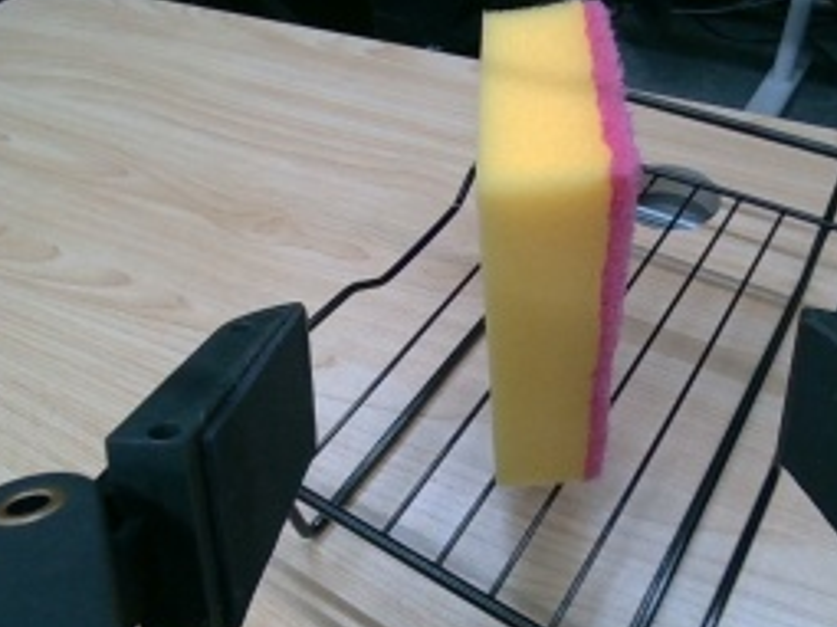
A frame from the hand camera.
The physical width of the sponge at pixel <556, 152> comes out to three centimetres.
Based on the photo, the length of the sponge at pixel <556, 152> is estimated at twelve centimetres.
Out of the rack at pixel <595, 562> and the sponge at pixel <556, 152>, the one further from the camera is the rack.
